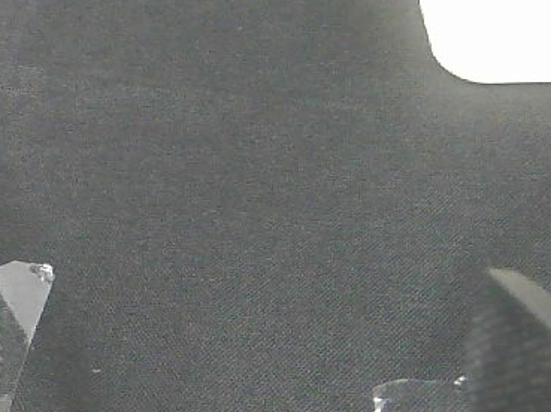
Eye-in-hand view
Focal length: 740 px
Input: Which one's further back, the surface at (24, 81) or the surface at (420, 299)?
Output: surface at (24, 81)
Input: From where this photo was taken, how far away is the surface at (544, 73) in cm? A rough figure will do.
Output: 48
Input: Could you figure out which of the surface at (426, 256) and the surface at (127, 70) is farther away?
Output: surface at (127, 70)
Input: Where along the depth axis is the surface at (224, 235), counting from the camera in cm? A rough figure will do.
Output: 42
Input: How far is the surface at (87, 5) from me, looking through this camera in cm? A rough figure will do.
Output: 52
Input: I'd like to know the distance between the surface at (426, 256) and the surface at (87, 5). [cm] A rough figure will do.
Output: 30
